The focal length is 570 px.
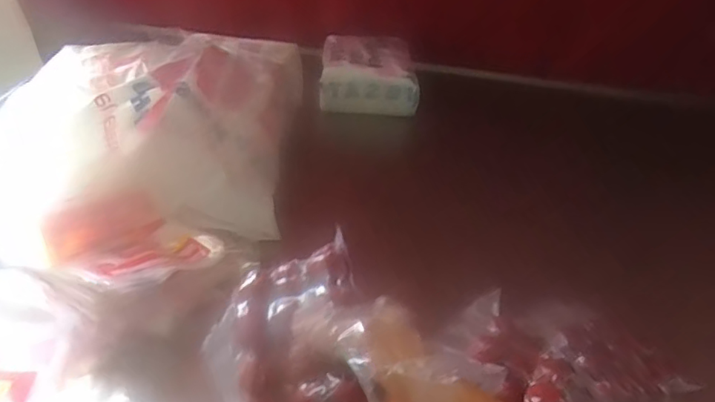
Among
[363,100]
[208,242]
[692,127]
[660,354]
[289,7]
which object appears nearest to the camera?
[692,127]

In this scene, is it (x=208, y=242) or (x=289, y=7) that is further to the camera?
(x=289, y=7)

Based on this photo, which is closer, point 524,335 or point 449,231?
point 524,335

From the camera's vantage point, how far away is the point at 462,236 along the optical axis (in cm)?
101.0

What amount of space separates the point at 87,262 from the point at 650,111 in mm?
624

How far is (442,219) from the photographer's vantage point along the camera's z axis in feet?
3.40

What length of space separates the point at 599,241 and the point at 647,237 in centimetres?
9.1

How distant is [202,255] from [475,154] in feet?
1.67

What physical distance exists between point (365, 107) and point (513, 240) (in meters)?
0.34

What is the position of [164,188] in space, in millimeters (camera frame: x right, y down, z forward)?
(-235, -15, 694)

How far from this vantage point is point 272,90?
2.759 ft

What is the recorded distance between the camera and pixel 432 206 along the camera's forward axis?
1041mm

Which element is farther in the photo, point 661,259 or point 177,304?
point 661,259

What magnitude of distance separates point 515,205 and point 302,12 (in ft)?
2.03

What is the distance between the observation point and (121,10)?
127.6 cm

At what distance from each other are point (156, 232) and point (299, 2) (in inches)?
26.85

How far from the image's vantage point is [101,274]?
571 millimetres

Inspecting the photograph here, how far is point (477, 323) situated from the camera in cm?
60.0

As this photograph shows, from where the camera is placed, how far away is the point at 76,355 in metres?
0.56

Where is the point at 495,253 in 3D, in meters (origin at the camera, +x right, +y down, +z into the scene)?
(0.232, 0.088, 0.962)

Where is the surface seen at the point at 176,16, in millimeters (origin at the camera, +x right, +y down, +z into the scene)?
(-406, -412, 1274)

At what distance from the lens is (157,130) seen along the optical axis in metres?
0.69

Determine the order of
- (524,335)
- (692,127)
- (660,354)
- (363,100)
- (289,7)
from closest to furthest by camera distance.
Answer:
1. (692,127)
2. (524,335)
3. (660,354)
4. (363,100)
5. (289,7)
